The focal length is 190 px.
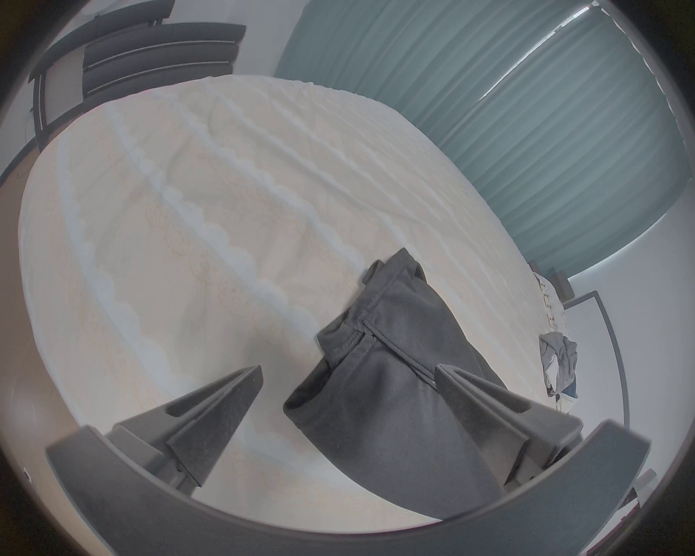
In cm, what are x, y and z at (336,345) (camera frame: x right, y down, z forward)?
(-0.7, 4.5, 12.1)

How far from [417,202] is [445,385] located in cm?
30.4

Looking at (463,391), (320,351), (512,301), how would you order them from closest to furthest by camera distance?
(463,391) → (320,351) → (512,301)

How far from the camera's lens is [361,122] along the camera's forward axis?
389 millimetres

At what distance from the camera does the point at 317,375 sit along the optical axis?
4.43 inches

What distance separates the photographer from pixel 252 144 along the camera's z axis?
6.84 inches

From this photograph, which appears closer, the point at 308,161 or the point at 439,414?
the point at 439,414

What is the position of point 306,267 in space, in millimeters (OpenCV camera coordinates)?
(-31, -8, 144)

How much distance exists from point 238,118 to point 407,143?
53.0 centimetres

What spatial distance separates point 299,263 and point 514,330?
0.487 m

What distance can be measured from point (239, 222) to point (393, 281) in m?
0.130

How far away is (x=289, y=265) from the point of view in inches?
5.36

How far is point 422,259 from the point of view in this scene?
230 mm

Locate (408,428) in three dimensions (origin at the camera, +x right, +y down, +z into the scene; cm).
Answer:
(5.1, 12.5, 12.6)

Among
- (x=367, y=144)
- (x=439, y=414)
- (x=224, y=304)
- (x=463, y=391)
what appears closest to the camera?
(x=463, y=391)

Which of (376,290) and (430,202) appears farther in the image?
(430,202)

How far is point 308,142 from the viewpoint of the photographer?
232mm

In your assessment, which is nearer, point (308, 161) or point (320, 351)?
point (320, 351)

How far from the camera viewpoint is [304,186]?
0.581 ft

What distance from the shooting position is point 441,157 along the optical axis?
0.792 meters

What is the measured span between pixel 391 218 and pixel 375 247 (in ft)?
0.212

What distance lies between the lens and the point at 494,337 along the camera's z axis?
26.4cm

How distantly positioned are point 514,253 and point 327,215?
109.1cm
